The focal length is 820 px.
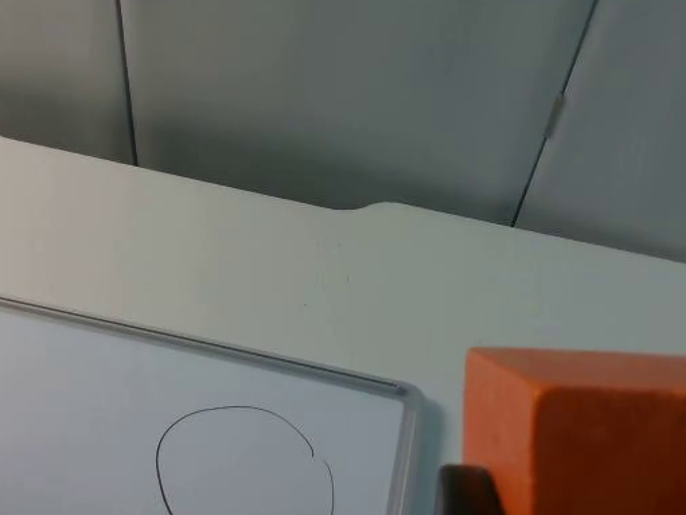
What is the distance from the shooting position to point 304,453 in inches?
23.15

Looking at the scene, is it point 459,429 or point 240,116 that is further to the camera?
point 240,116

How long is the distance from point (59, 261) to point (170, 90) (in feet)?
0.68

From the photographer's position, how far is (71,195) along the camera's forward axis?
2.492 ft

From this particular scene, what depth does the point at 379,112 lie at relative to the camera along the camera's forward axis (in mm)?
774

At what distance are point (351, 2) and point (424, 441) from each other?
36.7cm

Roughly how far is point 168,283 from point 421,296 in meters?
0.22

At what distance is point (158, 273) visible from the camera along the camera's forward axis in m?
0.70

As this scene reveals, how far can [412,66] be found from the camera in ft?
2.41

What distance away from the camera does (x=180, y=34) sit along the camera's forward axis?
0.76 m

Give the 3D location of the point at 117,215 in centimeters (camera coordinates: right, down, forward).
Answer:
(-20.4, -3.7, 74.9)

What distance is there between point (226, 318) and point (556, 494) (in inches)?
23.71

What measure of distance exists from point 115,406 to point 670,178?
1.720 feet

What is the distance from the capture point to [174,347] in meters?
0.64

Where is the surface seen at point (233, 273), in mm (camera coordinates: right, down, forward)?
(-96, 14, 716)

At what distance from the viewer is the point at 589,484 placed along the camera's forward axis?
0.09 metres

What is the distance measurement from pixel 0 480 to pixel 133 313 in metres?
0.17

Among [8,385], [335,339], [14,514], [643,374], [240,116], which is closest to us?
[643,374]

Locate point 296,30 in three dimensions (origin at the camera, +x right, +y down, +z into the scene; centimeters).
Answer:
(-4.0, -19.7, 73.0)

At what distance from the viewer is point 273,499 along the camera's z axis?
55.8 cm

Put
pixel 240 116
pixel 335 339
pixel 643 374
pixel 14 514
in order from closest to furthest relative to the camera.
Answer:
pixel 643 374 → pixel 14 514 → pixel 335 339 → pixel 240 116
